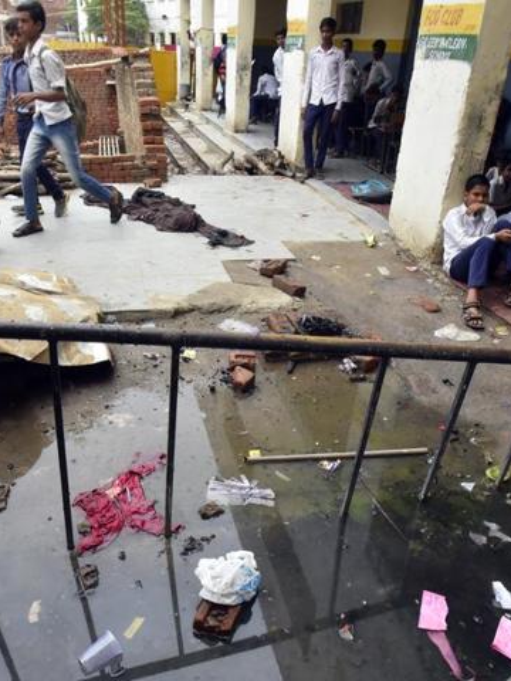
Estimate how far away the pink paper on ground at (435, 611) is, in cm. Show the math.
Edges: (432, 591), (432, 631)
Actual size: about 14.9 cm
Size in the image = 631 - 591 = 40 px
Focal length: about 550 px
Distance from the camera = focal length * actual size / size in the image = 550 * 14.9 / 40 = 204.9 cm
